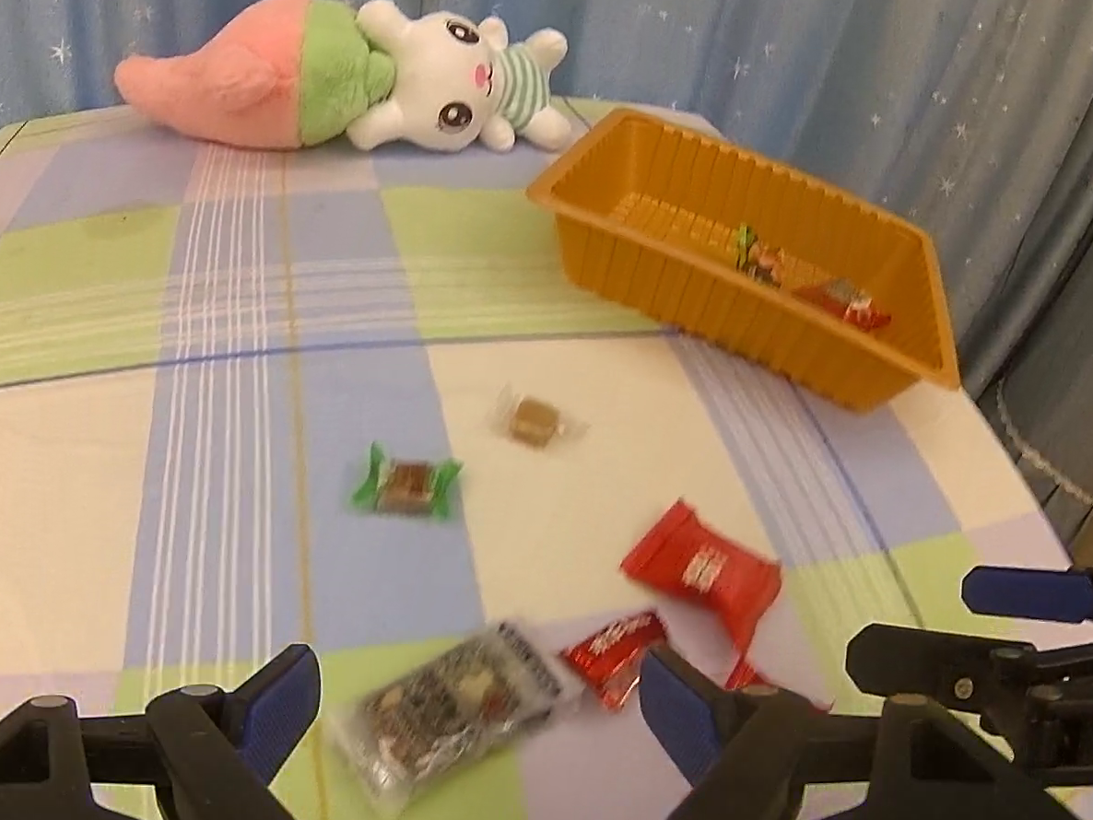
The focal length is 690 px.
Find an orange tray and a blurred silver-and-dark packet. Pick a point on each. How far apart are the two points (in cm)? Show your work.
Orange tray: pixel (683, 292), depth ≈ 37.7 cm
Blurred silver-and-dark packet: pixel (452, 713), depth ≈ 22.8 cm
Offset across the image ≈ 23.0 cm
Depth offset = 37.7 - 22.8 = 14.9 cm
Distance = sqrt(offset across the image^2 + depth offset^2) = sqrt(23.0^2 + 14.9^2) = 27.4 cm
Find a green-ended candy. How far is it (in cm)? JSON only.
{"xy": [405, 486], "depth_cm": 29.6}
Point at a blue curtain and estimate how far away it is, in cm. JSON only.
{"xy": [775, 19], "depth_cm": 69.1}
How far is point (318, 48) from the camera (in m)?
0.422
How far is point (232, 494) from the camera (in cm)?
29.9
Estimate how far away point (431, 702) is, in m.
0.229
